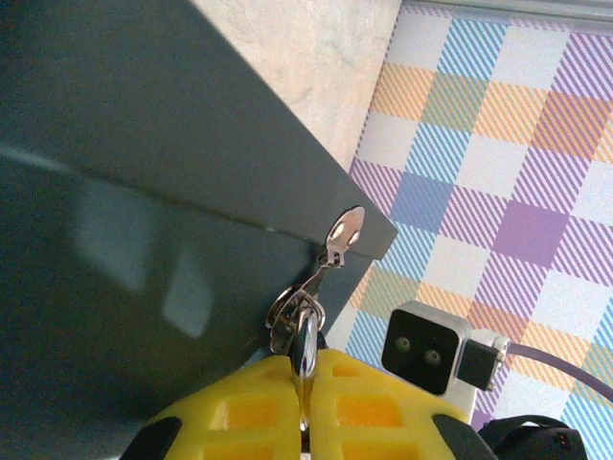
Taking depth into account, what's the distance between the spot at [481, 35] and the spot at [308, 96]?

40.6 cm

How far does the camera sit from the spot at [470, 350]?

20.6 cm

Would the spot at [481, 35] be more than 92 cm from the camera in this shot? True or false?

False

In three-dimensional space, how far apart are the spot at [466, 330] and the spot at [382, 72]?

57.1 cm

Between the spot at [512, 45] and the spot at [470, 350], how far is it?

58.3 cm

